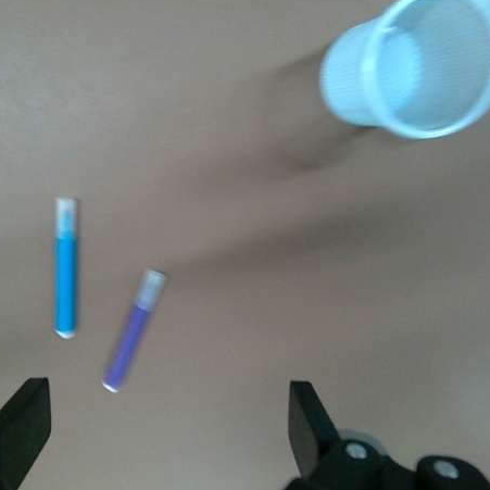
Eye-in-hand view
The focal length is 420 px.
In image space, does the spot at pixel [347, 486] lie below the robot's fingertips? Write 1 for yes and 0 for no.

1

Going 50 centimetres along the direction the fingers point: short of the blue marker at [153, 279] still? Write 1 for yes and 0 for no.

0

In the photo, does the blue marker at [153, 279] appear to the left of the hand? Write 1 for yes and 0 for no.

1

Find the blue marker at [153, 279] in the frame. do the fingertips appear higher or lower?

lower

